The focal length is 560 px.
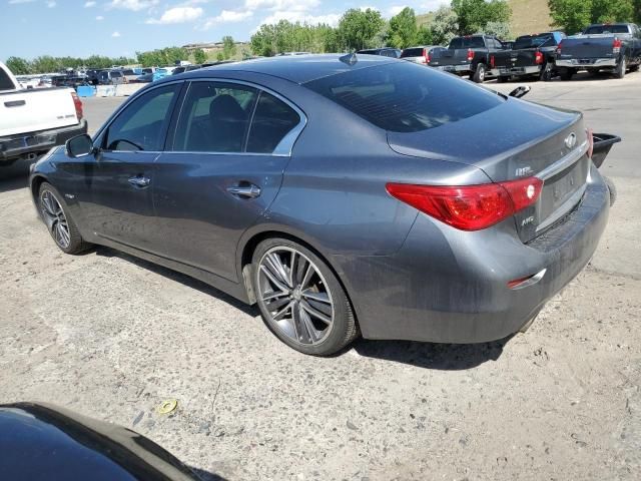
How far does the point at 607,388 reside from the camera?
284 centimetres

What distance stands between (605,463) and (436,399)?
2.64ft

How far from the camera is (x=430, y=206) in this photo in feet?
8.38

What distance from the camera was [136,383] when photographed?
10.7 ft

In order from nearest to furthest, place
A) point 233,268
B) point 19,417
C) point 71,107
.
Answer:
point 19,417, point 233,268, point 71,107

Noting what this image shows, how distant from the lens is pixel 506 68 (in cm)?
2008

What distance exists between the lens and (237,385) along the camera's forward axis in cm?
315

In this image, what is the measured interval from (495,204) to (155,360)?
2.23m

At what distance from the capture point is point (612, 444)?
248 cm

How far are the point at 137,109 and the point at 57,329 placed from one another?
5.66 ft

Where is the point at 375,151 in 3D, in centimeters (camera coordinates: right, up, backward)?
(27, 44, -280)

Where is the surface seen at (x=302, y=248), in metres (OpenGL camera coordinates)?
(-0.10, -0.04, -3.06)

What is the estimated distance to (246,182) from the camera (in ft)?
10.7

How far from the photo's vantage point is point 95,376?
335 cm

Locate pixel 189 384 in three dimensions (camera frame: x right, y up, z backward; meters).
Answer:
(-0.75, -0.82, -3.20)

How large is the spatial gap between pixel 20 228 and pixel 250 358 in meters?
4.42

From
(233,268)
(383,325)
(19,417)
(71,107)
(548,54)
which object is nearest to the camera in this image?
(19,417)

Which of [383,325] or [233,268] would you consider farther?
[233,268]

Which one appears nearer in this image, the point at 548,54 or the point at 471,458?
the point at 471,458

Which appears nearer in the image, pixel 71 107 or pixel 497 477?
pixel 497 477

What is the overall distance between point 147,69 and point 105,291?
6416cm

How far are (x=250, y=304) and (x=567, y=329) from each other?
1964 millimetres

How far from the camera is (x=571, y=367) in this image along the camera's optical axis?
3029 millimetres
